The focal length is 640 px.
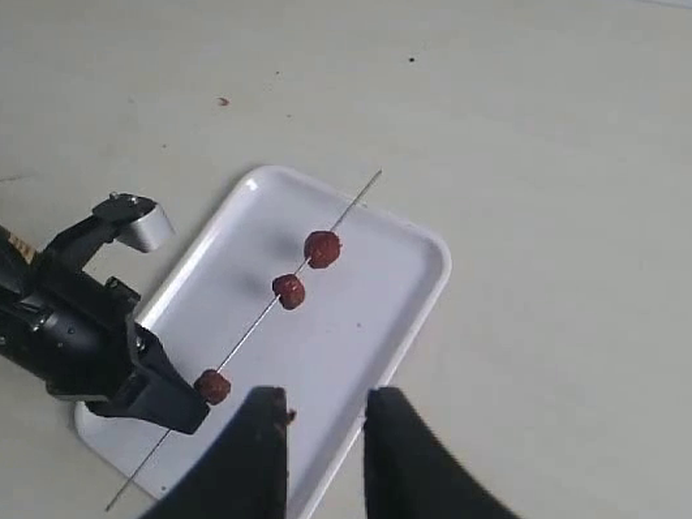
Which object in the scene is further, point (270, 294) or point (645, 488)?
point (270, 294)

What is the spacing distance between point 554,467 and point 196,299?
0.286 metres

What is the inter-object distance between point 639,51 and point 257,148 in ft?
1.088

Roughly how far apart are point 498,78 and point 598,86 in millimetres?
80

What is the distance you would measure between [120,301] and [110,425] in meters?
0.150

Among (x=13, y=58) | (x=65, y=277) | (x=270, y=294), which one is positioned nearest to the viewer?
(x=65, y=277)

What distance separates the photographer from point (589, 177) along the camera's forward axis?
1.649 feet

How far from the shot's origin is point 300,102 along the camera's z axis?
0.586 meters

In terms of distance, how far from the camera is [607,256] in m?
0.472

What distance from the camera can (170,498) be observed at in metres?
0.079

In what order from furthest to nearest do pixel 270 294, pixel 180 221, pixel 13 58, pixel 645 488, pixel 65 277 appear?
pixel 13 58 → pixel 180 221 → pixel 270 294 → pixel 645 488 → pixel 65 277

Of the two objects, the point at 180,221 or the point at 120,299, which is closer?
the point at 120,299

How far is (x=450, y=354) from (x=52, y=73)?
1.633 ft

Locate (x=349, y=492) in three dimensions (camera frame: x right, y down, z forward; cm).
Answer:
(0.2, 15.4, 42.7)

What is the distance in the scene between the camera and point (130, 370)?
0.353 metres

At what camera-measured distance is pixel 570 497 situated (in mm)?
406

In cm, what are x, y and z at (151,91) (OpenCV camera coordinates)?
(-19.0, -16.4, 62.4)

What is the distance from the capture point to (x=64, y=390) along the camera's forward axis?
36.2cm

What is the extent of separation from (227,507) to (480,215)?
1.465 feet

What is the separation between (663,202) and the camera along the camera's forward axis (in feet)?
1.586

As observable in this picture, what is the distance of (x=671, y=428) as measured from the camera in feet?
1.360

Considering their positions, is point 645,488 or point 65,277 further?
point 645,488

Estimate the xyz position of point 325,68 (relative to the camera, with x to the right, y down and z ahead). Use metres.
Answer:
(-0.020, -0.178, 0.599)
